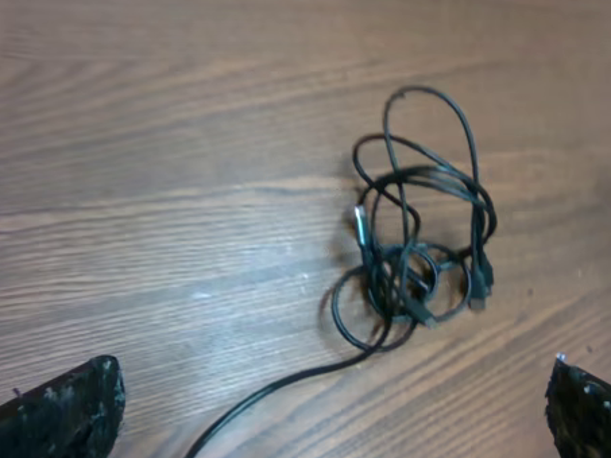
<question>I'd like the distance from the camera to point (263, 295). Report lengths in cm.</question>
<answer>Depth: 33.2 cm.</answer>
<question>Range to point (546, 100) (cm)?</question>
<answer>49.4 cm.</answer>
<question>What is the depth value of point (552, 131) (cm)?</question>
<answer>47.9 cm or so.</answer>
<question>Of the two, point (266, 377) and point (486, 136), which is closest to the camera?</question>
<answer>The nearer one is point (266, 377).</answer>
<question>Estimate how far from the lens point (143, 218) is. Report lengths in cm.</question>
<answer>Close to 32.9 cm.</answer>
<question>Tell me the distance from the camera to point (602, 291). Report lengths in cm.</question>
<answer>I'd say 42.1 cm.</answer>
